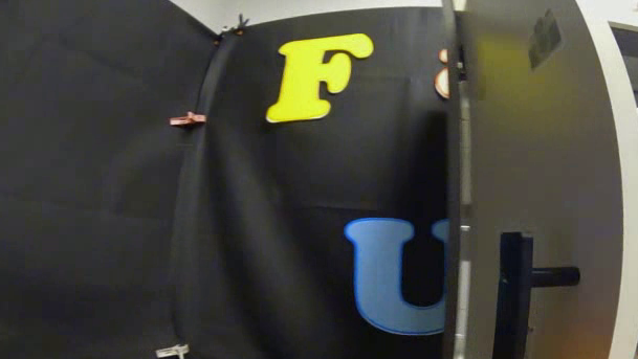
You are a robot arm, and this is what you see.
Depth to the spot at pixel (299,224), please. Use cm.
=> 87.8 cm
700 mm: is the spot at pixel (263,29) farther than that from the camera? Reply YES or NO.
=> YES
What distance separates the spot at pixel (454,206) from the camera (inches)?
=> 13.8 in
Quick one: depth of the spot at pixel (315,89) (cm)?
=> 95.8 cm
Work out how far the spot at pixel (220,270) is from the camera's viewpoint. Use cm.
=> 85.6 cm
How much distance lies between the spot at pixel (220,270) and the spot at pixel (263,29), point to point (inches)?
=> 36.3 in
